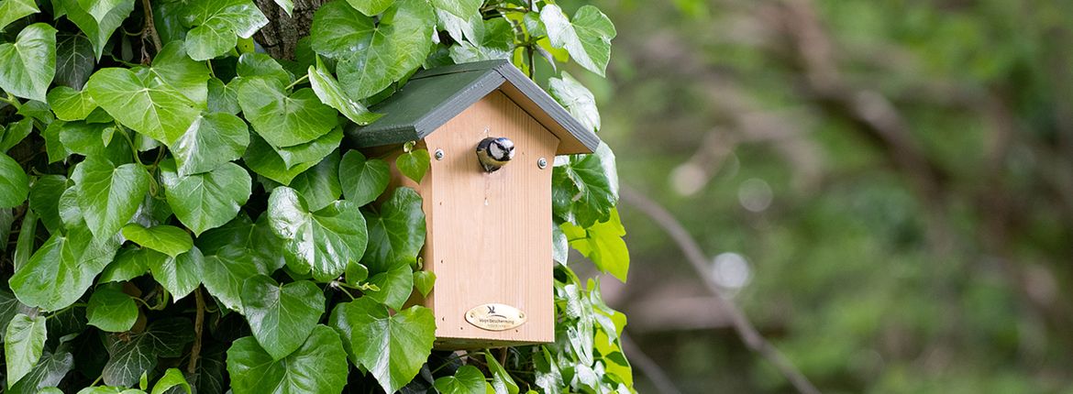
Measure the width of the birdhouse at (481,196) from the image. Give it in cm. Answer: 19.7 cm
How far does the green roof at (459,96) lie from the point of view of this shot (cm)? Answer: 168.8 cm
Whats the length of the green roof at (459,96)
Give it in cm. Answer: 22.5 cm
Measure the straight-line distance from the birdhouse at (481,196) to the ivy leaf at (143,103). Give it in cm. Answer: 32.5 cm
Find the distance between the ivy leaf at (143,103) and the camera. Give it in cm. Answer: 161.7 cm
